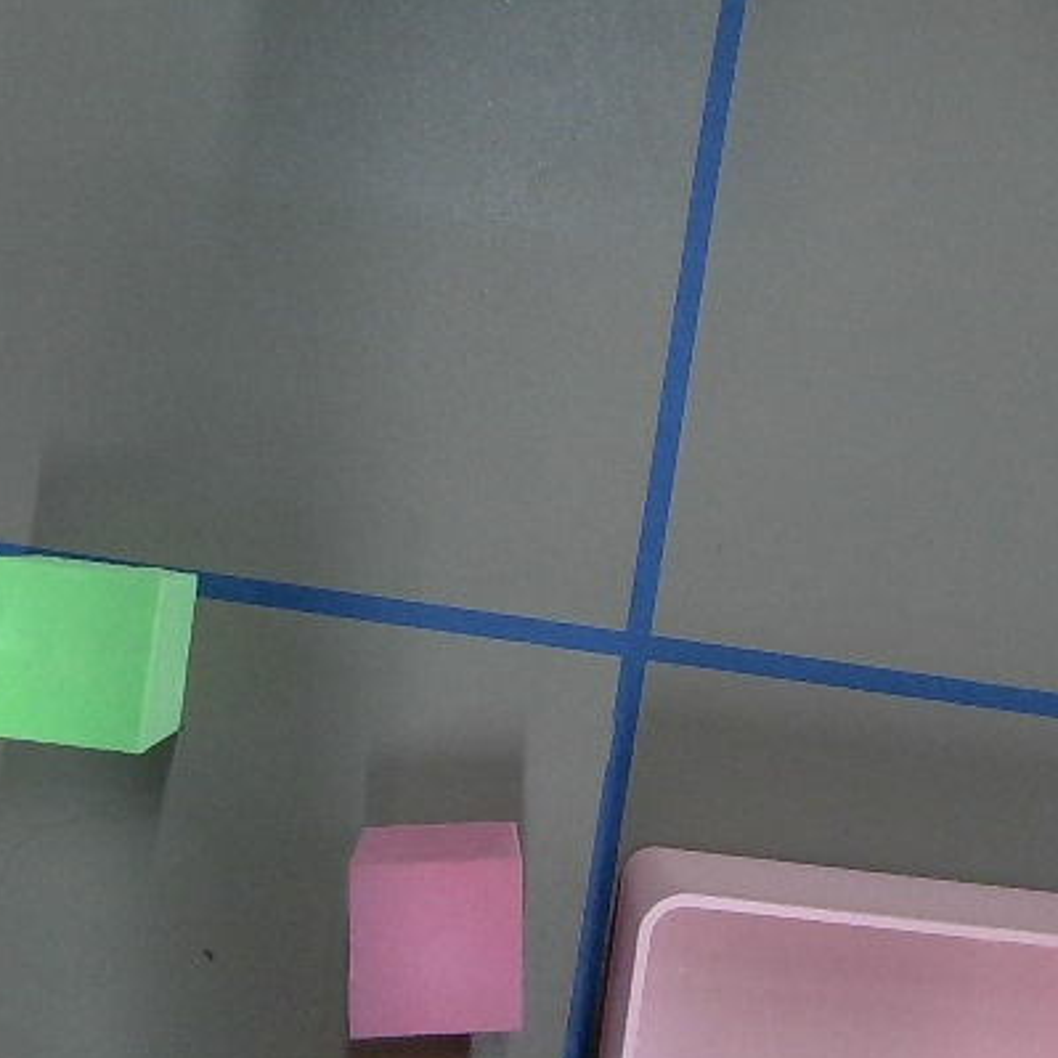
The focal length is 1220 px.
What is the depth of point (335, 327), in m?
0.482
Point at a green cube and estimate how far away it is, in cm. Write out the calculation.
Pixel: (78, 661)
Edges: (68, 743), (90, 564)
Size in the image = sqrt((90 - 68)^2 + (743 - 564)^2) = 180 px
Physical size: about 6.1 cm
Distance from the camera = focal length * physical size / size in the image = 1220 * 6.1 / 180 = 41.3 cm
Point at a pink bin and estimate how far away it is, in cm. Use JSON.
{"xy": [796, 1011], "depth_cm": 48.9}
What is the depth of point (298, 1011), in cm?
47.5
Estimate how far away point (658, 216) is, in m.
0.492
